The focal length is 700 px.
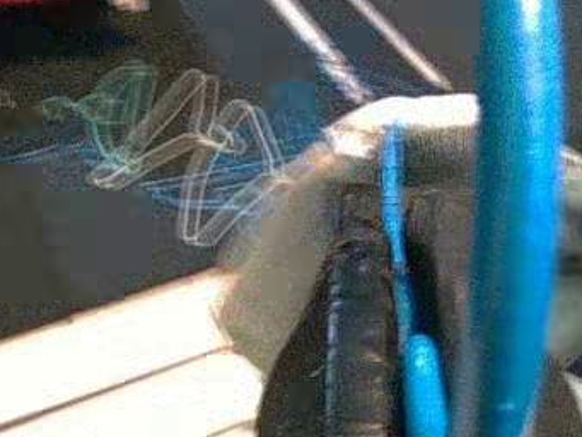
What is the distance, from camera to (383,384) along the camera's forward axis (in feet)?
0.212

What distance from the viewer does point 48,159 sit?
1.237 meters

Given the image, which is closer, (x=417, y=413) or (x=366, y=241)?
(x=417, y=413)

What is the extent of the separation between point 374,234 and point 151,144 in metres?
1.246

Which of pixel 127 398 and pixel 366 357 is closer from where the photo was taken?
pixel 366 357

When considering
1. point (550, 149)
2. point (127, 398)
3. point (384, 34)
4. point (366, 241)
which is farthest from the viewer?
point (384, 34)

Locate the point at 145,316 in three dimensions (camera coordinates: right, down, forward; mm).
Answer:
(-219, 147, 1074)

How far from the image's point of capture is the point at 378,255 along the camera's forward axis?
81mm

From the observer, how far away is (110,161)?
49.29 inches

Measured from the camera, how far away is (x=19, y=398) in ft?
3.188

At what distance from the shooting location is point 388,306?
0.073 metres

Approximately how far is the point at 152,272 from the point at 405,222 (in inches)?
41.71

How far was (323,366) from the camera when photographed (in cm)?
6.9

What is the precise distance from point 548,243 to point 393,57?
1.589 m

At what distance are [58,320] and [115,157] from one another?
13.21 inches

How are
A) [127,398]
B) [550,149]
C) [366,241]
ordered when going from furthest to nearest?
1. [127,398]
2. [366,241]
3. [550,149]

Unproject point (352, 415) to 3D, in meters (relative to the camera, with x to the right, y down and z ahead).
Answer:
(0.006, 0.017, 0.063)

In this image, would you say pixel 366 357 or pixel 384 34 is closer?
pixel 366 357

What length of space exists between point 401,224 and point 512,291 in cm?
3.8

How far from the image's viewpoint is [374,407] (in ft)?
0.206

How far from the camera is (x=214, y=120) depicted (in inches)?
53.32

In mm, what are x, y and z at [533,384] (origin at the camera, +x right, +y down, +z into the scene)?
(18, 12, 52)

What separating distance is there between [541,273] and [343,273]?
0.030 metres
